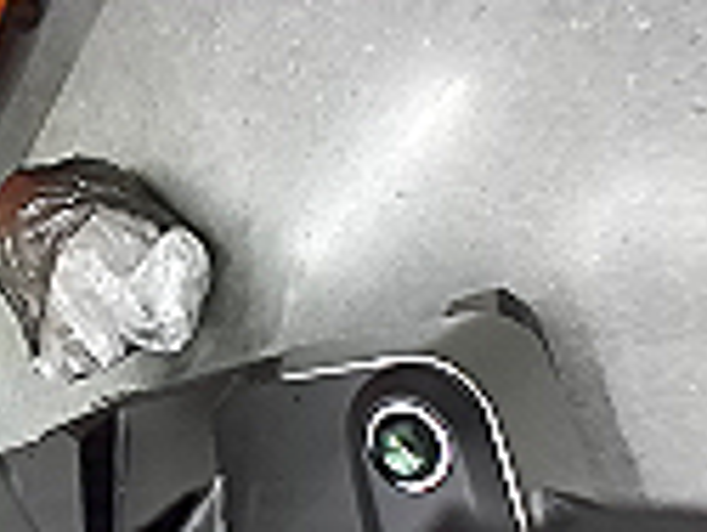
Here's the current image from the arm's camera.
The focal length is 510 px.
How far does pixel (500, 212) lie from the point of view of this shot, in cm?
57.8 centimetres

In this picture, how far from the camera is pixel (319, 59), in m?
0.682 metres

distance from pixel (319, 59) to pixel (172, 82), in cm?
27.6 centimetres

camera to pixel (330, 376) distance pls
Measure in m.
0.363 metres

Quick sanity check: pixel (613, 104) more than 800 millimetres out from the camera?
no

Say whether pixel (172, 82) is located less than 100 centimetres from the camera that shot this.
yes

